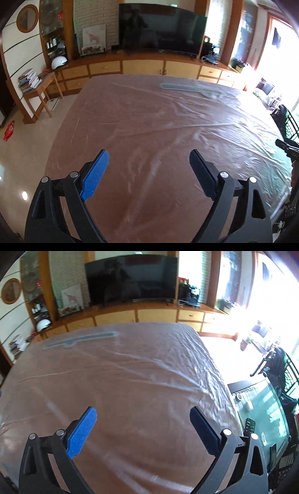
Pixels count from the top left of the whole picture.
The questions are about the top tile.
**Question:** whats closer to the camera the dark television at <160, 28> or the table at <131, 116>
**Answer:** table

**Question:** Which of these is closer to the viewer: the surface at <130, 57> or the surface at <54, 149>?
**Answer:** surface at <54, 149>

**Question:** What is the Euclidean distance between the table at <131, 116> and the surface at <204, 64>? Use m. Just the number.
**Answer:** 1.751

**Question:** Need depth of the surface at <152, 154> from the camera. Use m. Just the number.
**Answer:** 0.161

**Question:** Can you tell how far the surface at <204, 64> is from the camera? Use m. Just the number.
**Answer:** 1.446

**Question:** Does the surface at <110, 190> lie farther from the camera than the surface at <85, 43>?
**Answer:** No.

